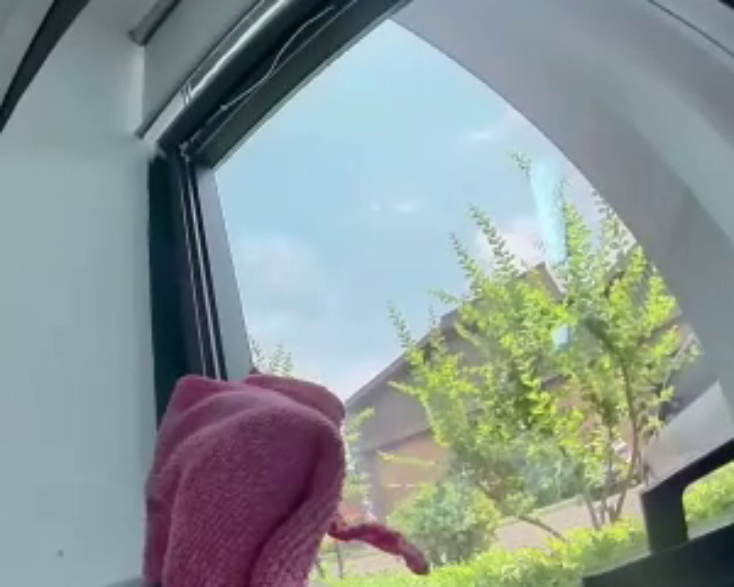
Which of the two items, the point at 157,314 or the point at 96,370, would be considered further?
the point at 157,314

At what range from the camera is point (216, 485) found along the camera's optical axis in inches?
2.87

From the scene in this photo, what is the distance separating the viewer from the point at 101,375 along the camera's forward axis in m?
0.284

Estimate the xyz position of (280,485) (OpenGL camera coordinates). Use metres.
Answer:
(-0.018, -0.045, -0.077)

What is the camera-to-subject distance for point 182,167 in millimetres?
593

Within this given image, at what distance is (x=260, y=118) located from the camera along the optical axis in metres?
0.667

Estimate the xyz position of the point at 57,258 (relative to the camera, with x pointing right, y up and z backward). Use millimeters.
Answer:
(-320, 59, -312)

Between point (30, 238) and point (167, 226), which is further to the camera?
point (167, 226)

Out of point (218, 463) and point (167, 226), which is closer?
point (218, 463)

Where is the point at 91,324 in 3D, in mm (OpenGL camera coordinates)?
(-274, -18, -307)

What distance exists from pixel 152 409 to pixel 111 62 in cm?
86.9

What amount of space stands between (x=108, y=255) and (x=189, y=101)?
1.167 ft

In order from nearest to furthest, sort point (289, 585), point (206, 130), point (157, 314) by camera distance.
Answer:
1. point (289, 585)
2. point (157, 314)
3. point (206, 130)

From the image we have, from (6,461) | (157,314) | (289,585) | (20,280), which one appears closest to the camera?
(289,585)

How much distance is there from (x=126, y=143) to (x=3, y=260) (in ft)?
1.284

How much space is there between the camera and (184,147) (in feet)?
2.002

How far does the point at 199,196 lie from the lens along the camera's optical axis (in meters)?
0.578

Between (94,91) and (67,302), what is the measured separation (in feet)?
1.756

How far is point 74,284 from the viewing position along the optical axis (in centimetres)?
31.4

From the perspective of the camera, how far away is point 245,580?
0.061 metres

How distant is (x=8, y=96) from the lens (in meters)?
0.925

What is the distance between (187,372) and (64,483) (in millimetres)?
191

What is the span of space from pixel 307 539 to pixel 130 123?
793mm
